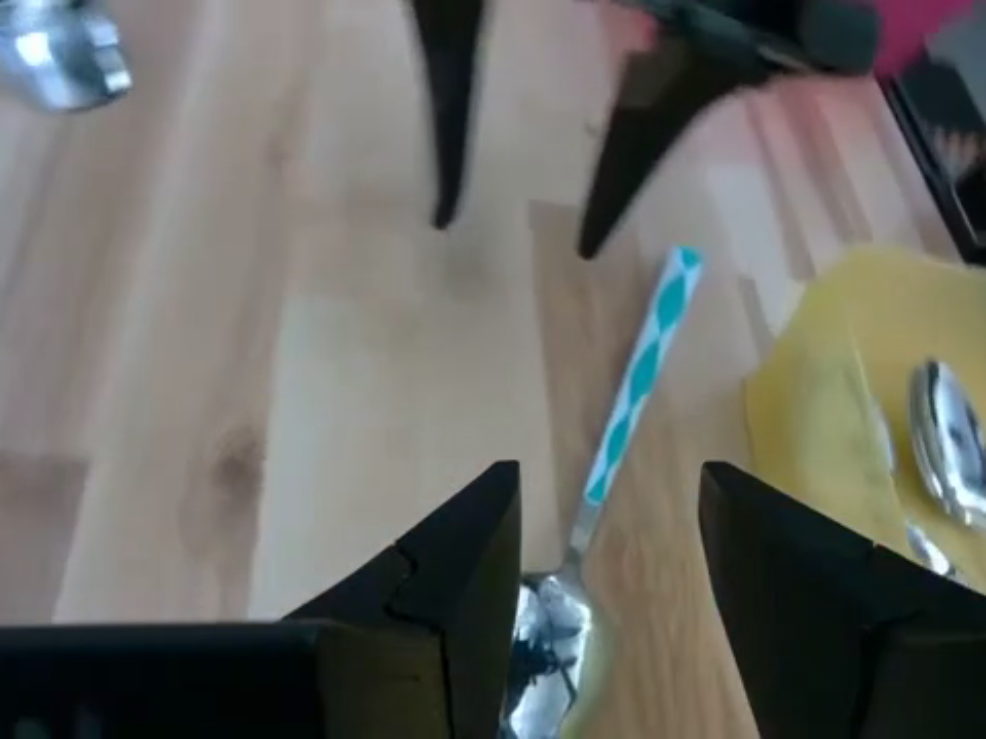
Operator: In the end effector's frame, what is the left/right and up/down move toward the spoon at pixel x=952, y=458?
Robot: 0.139 m right / 0.058 m down.
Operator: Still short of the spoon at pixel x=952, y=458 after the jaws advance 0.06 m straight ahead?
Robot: yes
